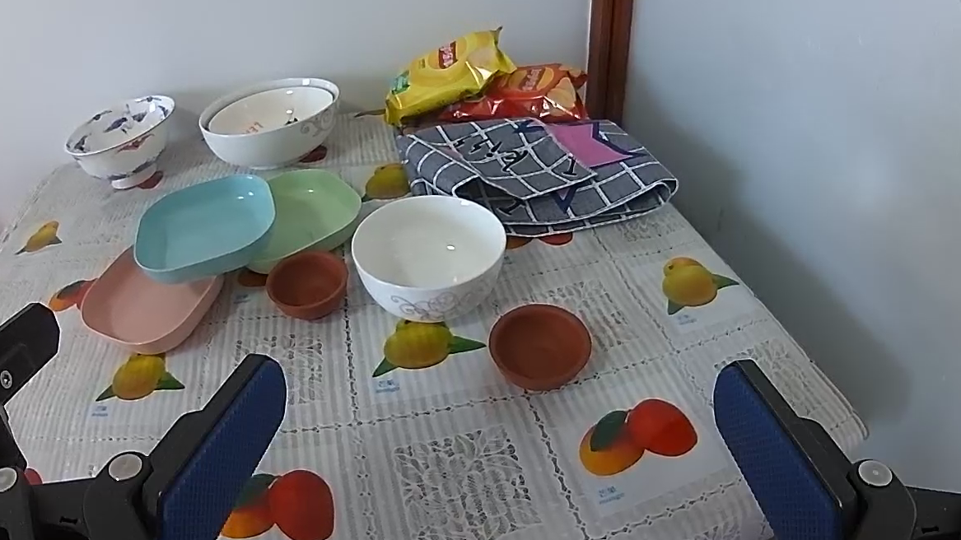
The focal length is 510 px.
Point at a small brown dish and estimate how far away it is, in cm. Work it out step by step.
Position in the image: (538, 344)
Opposite edges: (498, 366), (583, 324)
Size in the image = sqrt((583 - 498)^2 + (366 - 324)^2) = 95 px
Actual size ≈ 6.9 cm
Distance = focal length * actual size / size in the image = 510 * 6.9 / 95 = 37.0 cm
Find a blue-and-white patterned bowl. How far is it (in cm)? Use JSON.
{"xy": [118, 147], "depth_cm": 49.7}
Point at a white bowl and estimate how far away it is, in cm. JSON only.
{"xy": [429, 258], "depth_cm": 43.7}
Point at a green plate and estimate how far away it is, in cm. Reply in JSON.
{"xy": [319, 207], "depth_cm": 52.9}
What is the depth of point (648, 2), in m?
0.71
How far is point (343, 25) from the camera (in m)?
0.70
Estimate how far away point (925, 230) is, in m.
0.34
